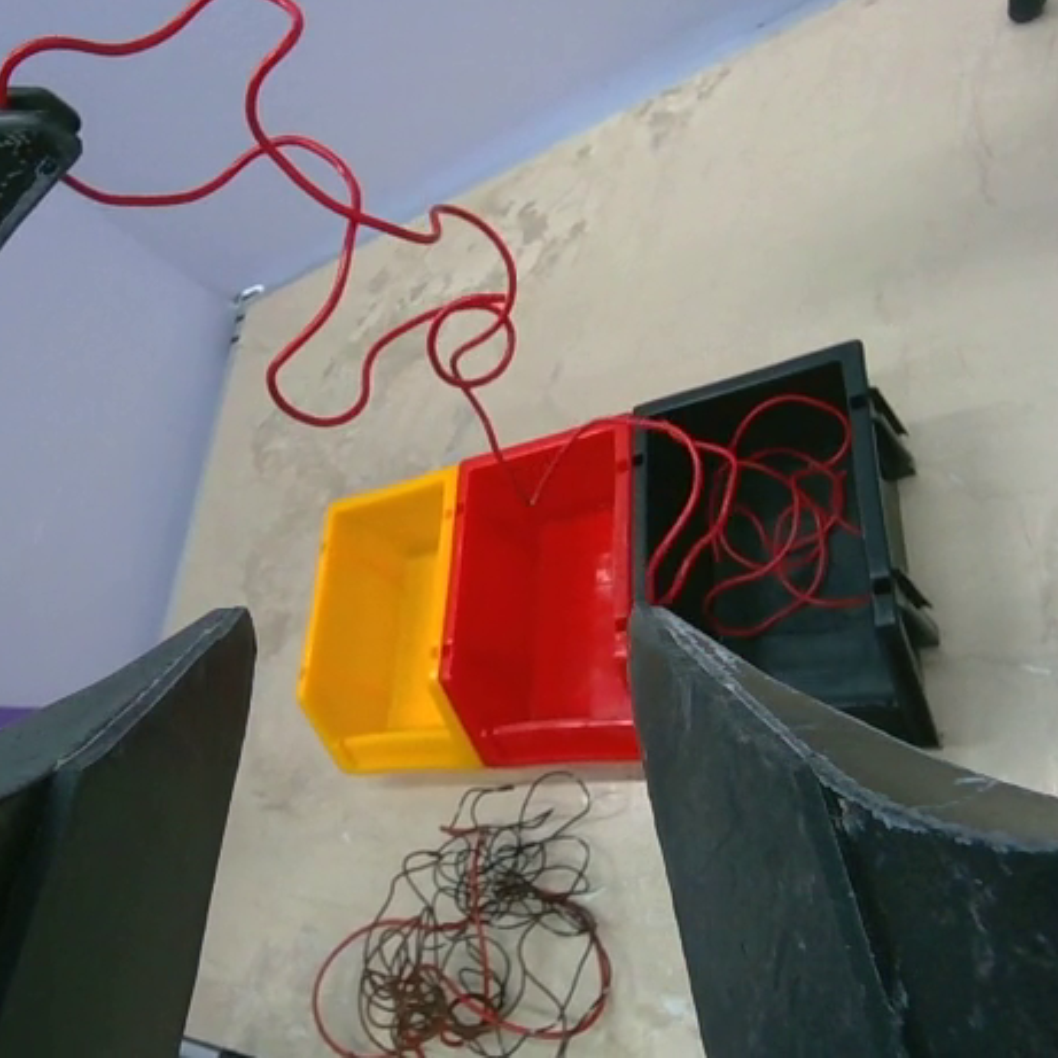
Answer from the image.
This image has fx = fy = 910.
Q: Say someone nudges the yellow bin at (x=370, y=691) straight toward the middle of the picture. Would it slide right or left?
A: right
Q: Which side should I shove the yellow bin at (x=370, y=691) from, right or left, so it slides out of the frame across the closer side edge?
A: right
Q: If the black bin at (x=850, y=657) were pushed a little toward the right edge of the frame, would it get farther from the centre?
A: yes
